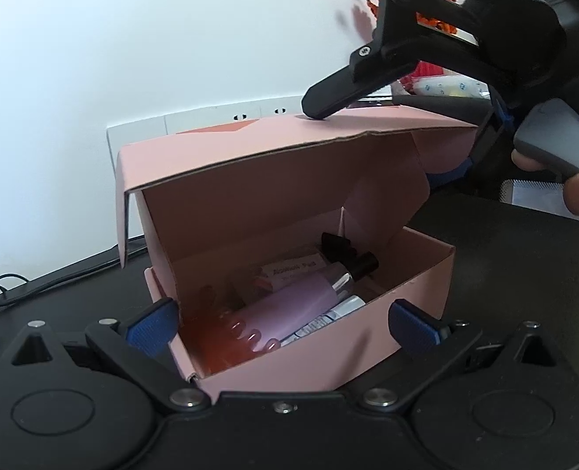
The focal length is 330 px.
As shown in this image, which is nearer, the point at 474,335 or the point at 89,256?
the point at 474,335

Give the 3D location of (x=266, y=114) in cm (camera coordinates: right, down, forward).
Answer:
(-3.8, -20.4, 53.0)

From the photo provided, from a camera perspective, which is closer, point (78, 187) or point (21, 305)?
point (21, 305)

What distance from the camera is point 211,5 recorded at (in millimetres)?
419

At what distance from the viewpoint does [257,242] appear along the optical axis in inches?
9.45

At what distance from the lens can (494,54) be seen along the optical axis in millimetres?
100

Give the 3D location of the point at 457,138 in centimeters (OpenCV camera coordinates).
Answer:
(10.0, -5.6, 17.0)

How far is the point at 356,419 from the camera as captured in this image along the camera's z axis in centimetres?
5.5

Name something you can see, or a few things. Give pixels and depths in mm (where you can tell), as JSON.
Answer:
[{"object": "box lid", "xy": [283, 143]}, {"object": "small labelled packet", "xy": [291, 271]}, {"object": "white-labelled tube", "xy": [327, 319]}, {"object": "pink box", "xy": [318, 358]}, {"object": "black table", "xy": [525, 271], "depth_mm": 249}, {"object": "lilac bottle", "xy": [291, 304]}]

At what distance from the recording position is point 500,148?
0.513 ft

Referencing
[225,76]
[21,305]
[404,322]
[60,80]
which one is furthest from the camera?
[225,76]

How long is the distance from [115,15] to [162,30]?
0.077m

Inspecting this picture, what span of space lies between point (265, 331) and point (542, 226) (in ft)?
1.176

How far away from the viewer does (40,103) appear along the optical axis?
0.301 m

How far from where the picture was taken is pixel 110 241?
1.332 ft

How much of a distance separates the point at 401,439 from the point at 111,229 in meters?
0.445

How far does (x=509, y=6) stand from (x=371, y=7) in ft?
2.277

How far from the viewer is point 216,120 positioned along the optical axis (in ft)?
1.550
